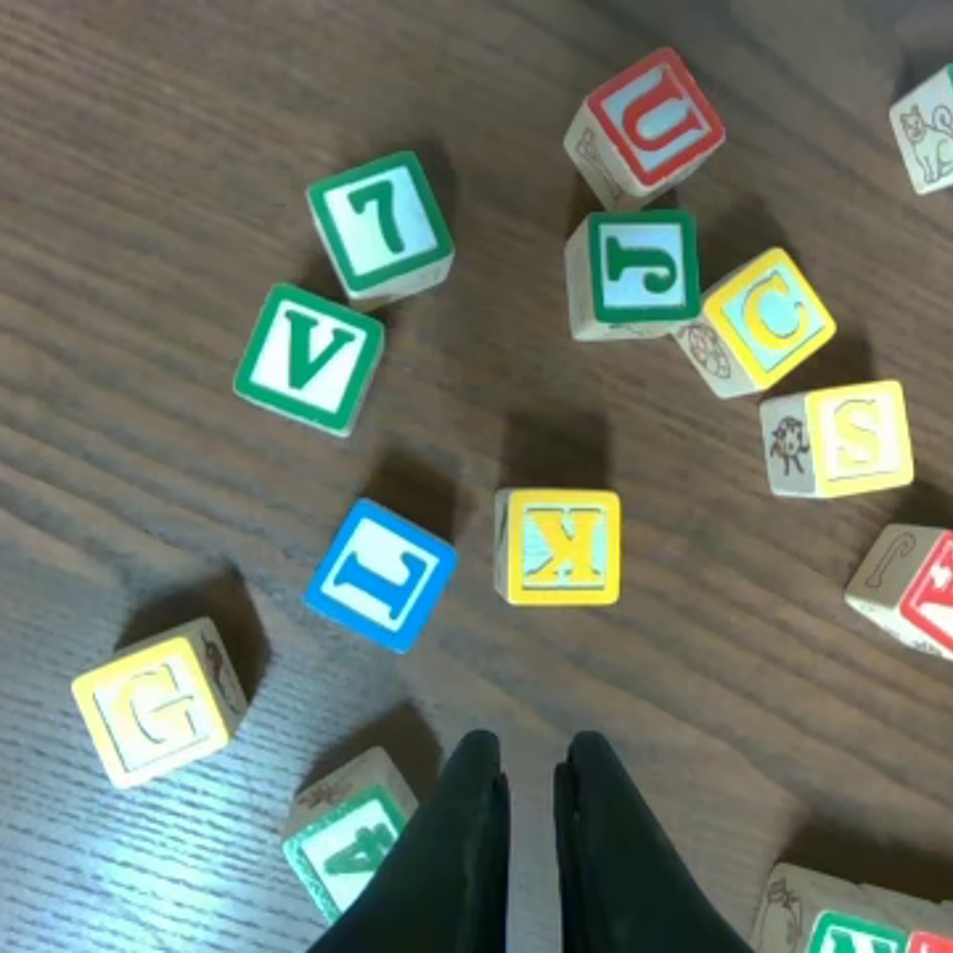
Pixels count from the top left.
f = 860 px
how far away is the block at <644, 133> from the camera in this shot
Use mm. Approximately 230 mm
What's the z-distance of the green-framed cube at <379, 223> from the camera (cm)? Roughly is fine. Approximately 22 cm
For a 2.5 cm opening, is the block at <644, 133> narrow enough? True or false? False
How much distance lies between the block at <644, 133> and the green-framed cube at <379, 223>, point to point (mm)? Approximately 75 mm
